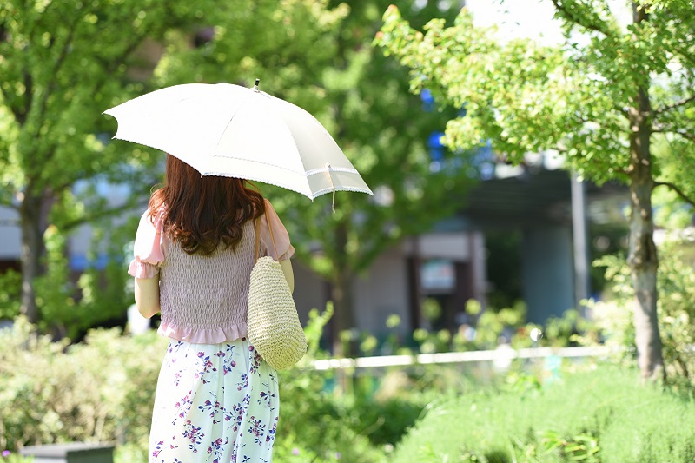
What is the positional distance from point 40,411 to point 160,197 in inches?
238

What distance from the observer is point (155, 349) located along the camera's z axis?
43.3 feet

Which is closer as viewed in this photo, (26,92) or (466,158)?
(26,92)

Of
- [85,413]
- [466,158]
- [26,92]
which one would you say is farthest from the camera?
[466,158]

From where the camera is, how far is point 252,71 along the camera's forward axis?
739 inches

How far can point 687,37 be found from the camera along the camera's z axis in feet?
31.8

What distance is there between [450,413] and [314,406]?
3.01m

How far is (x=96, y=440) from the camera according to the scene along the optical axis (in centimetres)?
1286

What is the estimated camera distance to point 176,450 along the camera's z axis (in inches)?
260

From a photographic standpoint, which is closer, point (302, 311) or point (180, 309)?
point (180, 309)

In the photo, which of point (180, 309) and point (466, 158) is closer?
point (180, 309)

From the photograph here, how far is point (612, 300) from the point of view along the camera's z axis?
13271mm

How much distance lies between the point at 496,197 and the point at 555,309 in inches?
454

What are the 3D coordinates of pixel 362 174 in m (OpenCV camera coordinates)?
(0.26, -0.98, 30.82)

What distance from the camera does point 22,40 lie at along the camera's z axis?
15.8m

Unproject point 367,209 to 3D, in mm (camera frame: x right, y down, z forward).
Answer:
(375, -398, 32971)

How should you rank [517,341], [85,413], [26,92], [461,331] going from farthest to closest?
[461,331]
[517,341]
[26,92]
[85,413]

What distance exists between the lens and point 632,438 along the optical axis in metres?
8.61

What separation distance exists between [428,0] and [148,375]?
19.8m

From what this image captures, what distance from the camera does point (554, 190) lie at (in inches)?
1854

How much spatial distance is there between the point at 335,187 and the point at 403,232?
26.4 metres

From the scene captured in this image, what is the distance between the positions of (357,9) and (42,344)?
17710 mm

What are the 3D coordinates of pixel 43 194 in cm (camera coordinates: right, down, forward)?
(-292, -36, 1725)
